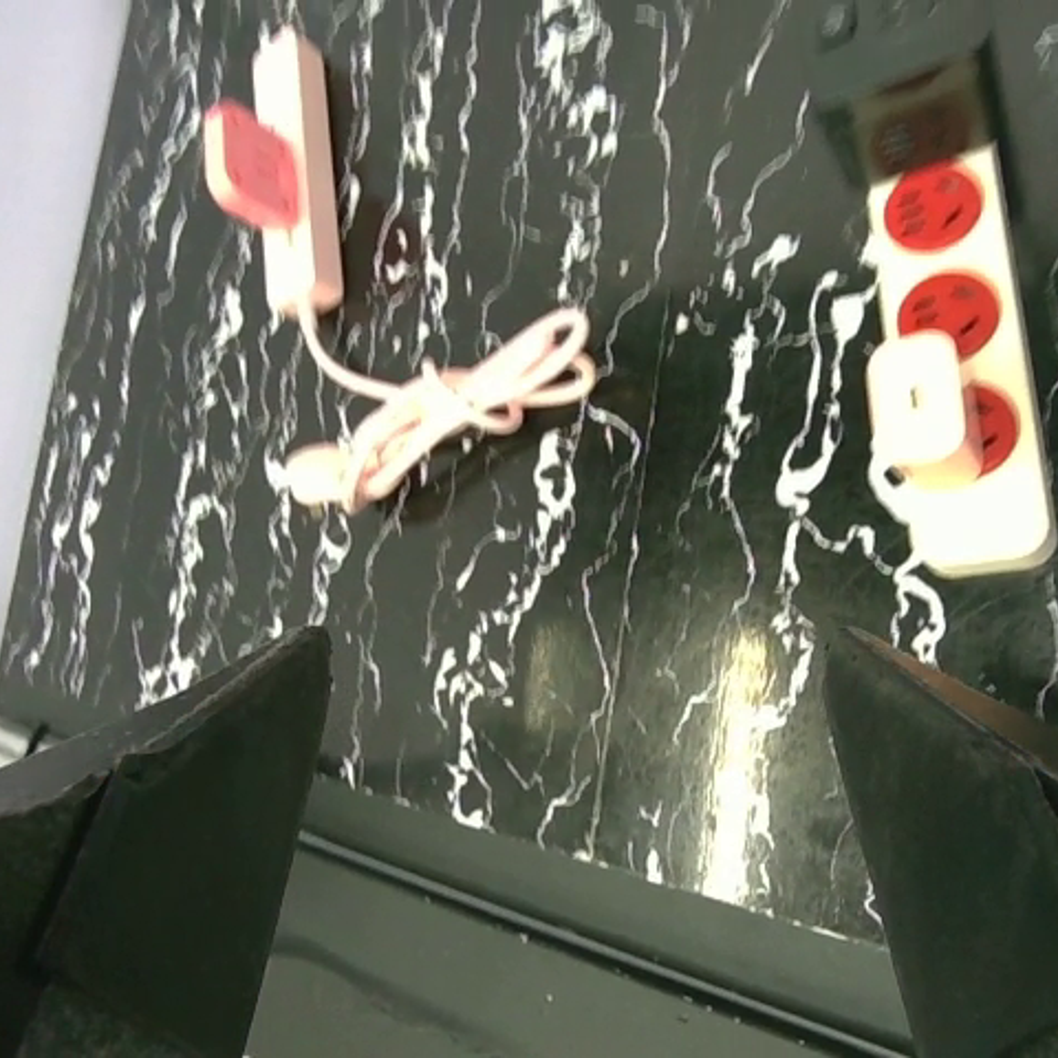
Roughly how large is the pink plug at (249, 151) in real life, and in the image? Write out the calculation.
Actual span ≈ 7.3 cm
Edge pixels: (247, 109), (254, 226)
Apparent span = √((254 - 247)² + (226 - 109)²) = 117 px
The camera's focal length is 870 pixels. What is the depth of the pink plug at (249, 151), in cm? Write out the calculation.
Depth = focal length · actual span / apparent span = 870 · 7.3 / 117 = 54.3 cm
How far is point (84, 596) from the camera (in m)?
0.66
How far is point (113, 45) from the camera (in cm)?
77.8
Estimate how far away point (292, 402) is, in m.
0.56
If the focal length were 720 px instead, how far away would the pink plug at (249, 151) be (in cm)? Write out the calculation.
Depth = focal length · actual span / apparent span = 720 · 7.3 / 117 = 44.9 cm
